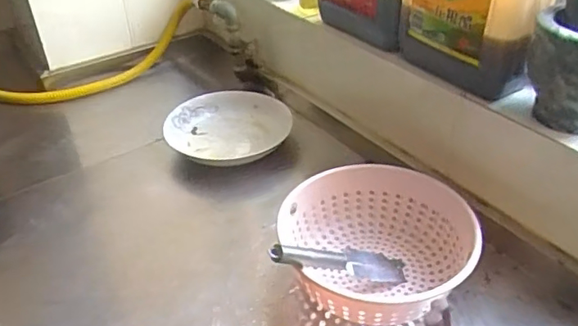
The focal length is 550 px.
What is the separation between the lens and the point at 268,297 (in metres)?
0.596

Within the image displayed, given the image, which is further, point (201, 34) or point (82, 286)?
point (201, 34)

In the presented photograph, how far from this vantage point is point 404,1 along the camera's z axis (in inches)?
26.28

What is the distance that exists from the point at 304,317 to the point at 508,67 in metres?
0.345

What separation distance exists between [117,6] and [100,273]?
42.99 inches

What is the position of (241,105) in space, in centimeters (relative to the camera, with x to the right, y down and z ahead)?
(-7.9, -9.7, 91.7)

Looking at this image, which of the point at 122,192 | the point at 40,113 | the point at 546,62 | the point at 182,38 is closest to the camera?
the point at 546,62

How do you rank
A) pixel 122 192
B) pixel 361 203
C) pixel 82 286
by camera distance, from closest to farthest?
1. pixel 82 286
2. pixel 361 203
3. pixel 122 192

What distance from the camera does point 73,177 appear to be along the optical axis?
78.8 centimetres

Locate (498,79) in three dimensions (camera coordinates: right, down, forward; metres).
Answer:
(0.228, -0.091, 0.596)

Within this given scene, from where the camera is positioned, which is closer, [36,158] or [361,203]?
[361,203]

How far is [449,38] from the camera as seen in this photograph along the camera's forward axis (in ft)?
2.050

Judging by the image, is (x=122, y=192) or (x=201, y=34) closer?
(x=122, y=192)

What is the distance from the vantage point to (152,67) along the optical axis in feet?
3.499

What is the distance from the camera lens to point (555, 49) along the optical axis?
51.8 centimetres

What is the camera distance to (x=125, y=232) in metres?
0.691

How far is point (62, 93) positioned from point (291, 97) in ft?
1.339

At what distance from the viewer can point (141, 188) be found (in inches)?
30.32

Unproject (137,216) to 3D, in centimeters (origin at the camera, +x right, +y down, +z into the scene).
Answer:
(-19.9, 7.1, 71.8)

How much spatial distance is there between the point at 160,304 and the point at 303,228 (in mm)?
182

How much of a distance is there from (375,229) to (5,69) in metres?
0.897

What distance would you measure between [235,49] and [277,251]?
0.556m

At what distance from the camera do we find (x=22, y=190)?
76.7cm
